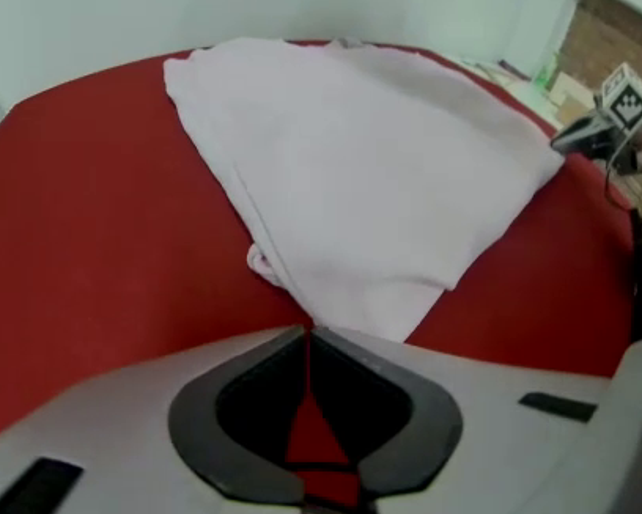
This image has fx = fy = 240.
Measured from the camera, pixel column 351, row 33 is 47.3 centimeters away.
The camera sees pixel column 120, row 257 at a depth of 11.9 centimeters.
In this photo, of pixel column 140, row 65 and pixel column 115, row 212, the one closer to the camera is pixel column 115, row 212.
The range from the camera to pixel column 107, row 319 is 10.2 centimeters.
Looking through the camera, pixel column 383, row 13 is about 44.9 centimeters away.
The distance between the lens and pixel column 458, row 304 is 14.0 centimeters.
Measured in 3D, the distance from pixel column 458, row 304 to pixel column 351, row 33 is 71.4 centimeters.
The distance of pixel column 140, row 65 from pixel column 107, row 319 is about 47.2 centimeters.
